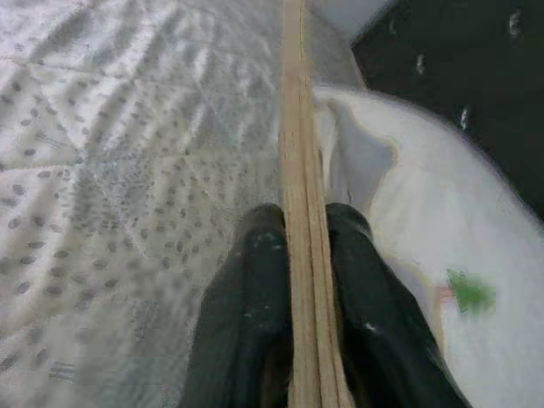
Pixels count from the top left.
Out of pixel (x=98, y=196) and pixel (x=6, y=274), which is closer in? It's pixel (x=6, y=274).
Tell me how much more distant pixel (x=182, y=132) is than pixel (x=117, y=146). That's about 2.7 inches.
What distance is pixel (x=102, y=379) from the camera at? Depth: 7.8 inches.
From the camera, how far is pixel (x=67, y=32)? Maybe 13.2 inches.
How far from the camera would you say pixel (x=48, y=345) is? 7.5 inches from the camera.
Now find how far pixel (x=6, y=274) is from pixel (x=98, y=196). About 3.2 inches, straight-line.
